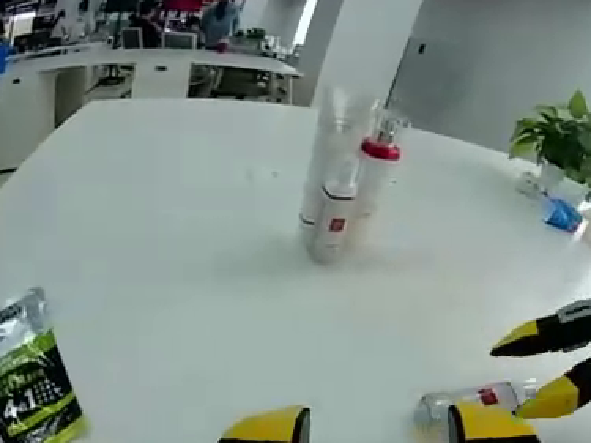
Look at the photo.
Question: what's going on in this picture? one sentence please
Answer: a white table in an office-like room holds a few clear and white bottles, a green and black packet and a leafy plant, with black and yellow gripper fingers at the bottom and right edges.

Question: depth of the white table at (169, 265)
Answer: approx. 0.31 m

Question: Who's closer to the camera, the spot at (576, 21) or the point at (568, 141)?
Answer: the point at (568, 141)

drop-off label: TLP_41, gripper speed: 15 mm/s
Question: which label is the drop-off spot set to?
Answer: TLP_41

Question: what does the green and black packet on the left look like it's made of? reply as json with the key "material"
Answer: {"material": "plastic"}

